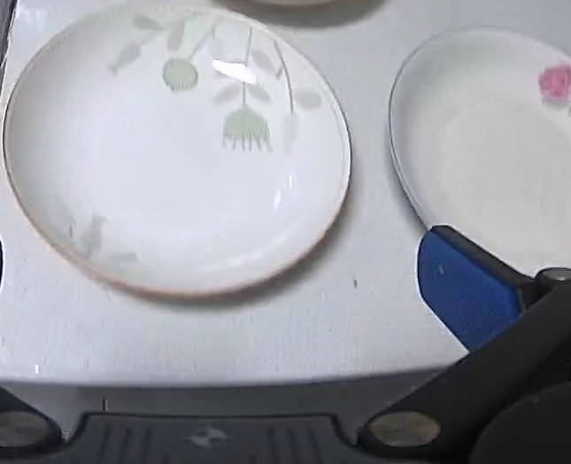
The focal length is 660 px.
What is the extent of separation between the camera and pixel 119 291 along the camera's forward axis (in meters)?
0.332

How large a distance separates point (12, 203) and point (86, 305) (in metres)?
0.070

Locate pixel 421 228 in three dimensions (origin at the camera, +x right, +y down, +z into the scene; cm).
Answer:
(8.1, -0.1, 39.1)

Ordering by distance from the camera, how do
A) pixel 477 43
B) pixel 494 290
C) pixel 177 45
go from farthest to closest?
pixel 477 43 → pixel 177 45 → pixel 494 290

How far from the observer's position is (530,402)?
2.75 inches

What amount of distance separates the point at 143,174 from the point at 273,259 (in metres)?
0.088

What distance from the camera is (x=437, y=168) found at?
0.403m

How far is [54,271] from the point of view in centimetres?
32.8

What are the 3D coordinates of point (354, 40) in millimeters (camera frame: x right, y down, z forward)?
(49, -131, 446)

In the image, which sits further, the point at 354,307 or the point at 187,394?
the point at 354,307

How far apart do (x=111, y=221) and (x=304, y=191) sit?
107 mm

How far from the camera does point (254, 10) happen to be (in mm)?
439

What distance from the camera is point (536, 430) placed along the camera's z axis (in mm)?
65

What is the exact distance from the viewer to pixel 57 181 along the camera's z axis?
0.337m

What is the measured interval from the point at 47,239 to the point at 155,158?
0.301 ft

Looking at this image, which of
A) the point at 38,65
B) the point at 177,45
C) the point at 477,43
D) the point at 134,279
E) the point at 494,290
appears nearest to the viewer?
the point at 494,290

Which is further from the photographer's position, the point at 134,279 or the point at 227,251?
the point at 227,251

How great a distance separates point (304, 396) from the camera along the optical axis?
33.5 centimetres

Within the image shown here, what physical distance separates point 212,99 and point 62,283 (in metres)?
0.143

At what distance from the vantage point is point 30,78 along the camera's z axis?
335 millimetres

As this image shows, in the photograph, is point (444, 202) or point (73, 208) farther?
point (444, 202)

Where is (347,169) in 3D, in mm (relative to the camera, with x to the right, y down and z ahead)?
(33, -33, 359)

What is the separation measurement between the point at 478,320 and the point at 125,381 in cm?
22.8
